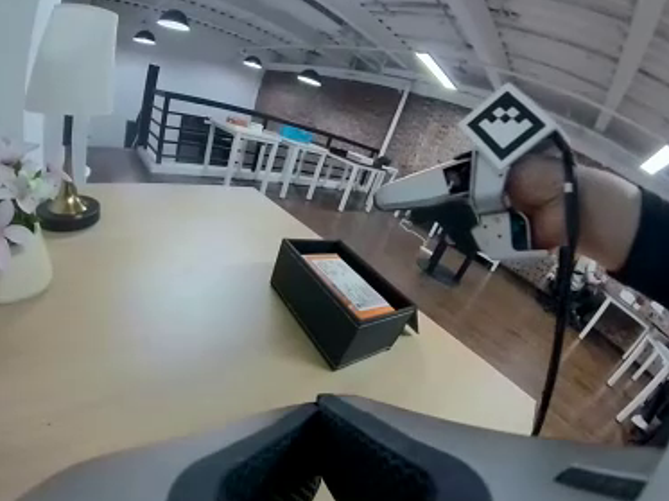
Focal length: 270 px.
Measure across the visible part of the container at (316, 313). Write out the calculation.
True size ≈ 15.6 cm
Edges: (298, 323), (374, 268)
Size in pixels = √((374 − 298)² + (323 − 268)²) = 94 px
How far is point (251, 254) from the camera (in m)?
0.554
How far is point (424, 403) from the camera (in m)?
0.347
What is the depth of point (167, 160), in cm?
318.2
